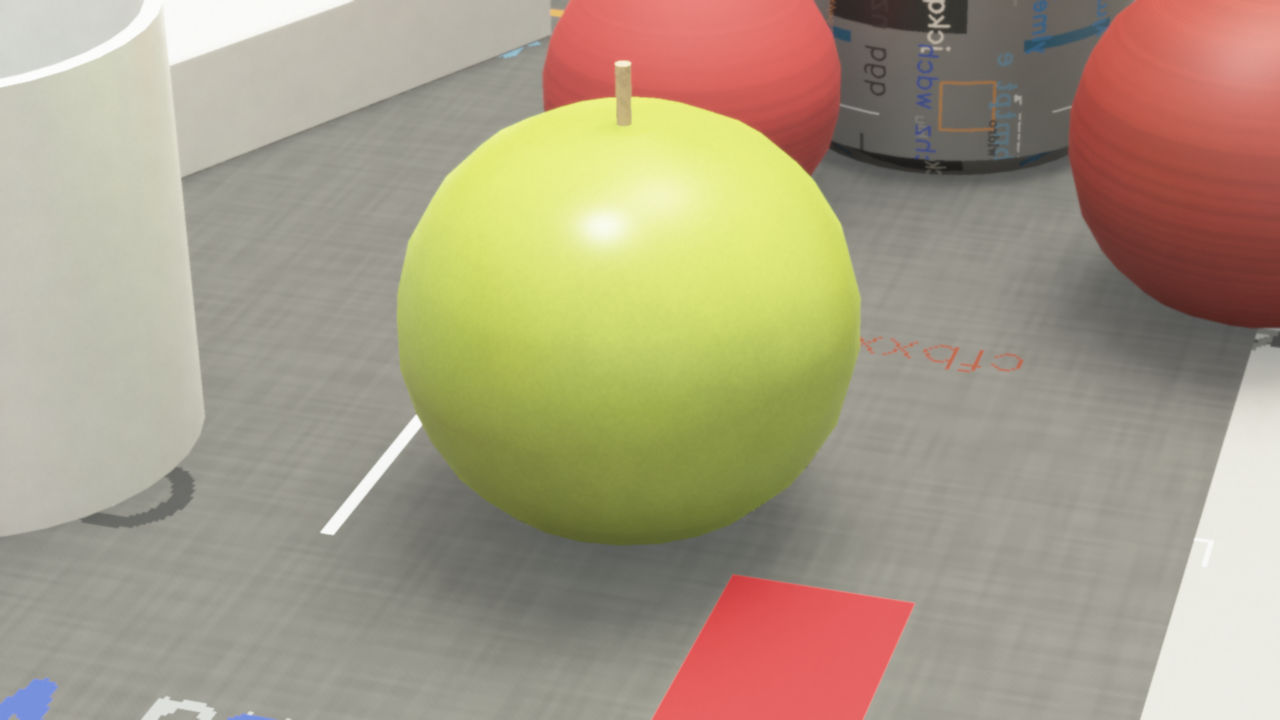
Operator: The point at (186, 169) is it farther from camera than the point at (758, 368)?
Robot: yes
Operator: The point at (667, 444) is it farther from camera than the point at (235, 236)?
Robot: no
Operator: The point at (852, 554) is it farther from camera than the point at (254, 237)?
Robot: no
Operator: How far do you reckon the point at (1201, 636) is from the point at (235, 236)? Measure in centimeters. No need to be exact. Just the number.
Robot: 23
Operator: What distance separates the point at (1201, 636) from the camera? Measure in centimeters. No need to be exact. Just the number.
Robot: 45
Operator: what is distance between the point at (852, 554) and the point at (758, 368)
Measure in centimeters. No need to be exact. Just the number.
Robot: 5
